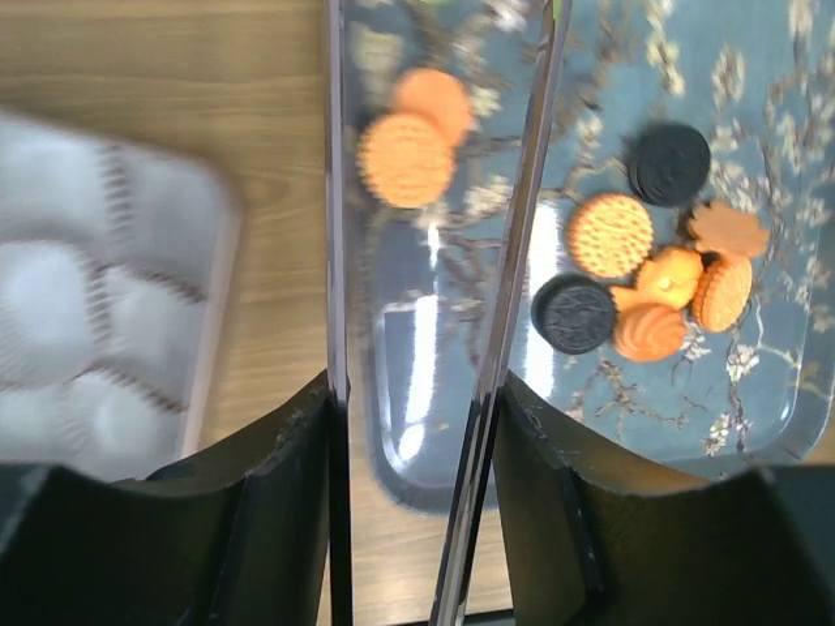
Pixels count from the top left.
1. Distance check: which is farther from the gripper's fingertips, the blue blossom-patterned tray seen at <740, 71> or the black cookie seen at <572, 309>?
the blue blossom-patterned tray
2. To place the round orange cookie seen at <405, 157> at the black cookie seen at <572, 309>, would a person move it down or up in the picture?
down
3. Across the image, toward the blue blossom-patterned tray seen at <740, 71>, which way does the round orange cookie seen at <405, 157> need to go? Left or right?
right
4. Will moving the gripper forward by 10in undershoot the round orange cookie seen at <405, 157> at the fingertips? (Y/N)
N
